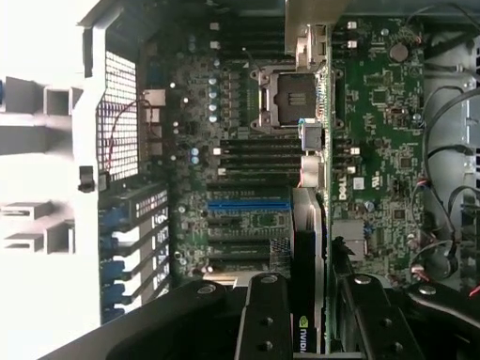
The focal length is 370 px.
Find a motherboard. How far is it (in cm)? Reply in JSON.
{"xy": [229, 144], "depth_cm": 40.6}
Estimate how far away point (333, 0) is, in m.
0.117
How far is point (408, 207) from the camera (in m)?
0.417
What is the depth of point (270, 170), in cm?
41.0
